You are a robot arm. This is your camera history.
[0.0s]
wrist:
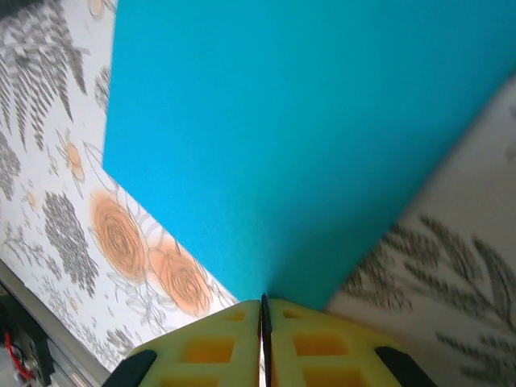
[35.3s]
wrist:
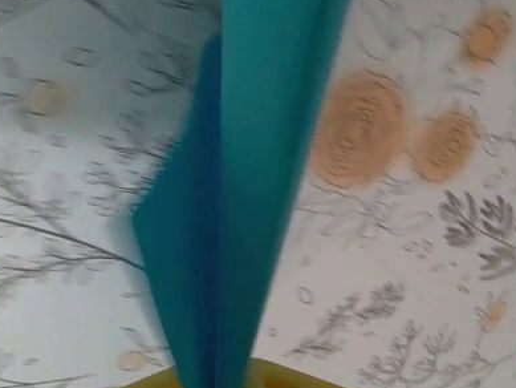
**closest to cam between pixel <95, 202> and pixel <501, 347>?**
pixel <95, 202>

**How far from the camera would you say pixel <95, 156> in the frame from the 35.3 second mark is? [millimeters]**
roughly 132 mm

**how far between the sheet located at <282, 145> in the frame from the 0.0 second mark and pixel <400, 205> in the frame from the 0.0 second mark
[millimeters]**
roughly 29 mm

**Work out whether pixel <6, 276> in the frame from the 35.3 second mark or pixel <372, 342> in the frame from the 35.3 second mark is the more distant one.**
pixel <372, 342> in the frame from the 35.3 second mark

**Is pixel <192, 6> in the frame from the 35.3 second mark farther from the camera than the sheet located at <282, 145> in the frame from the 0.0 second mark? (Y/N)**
Y

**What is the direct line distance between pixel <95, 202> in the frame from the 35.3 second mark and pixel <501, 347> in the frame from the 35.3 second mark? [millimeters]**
roughly 223 mm

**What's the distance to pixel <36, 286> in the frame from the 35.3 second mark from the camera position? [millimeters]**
roughly 139 mm

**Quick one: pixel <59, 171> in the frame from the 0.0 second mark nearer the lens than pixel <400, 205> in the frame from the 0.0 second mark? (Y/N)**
N

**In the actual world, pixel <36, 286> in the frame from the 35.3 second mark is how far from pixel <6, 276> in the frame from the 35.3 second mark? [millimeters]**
roughly 9 mm

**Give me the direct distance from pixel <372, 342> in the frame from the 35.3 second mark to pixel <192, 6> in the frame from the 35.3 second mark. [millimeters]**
roughly 154 mm

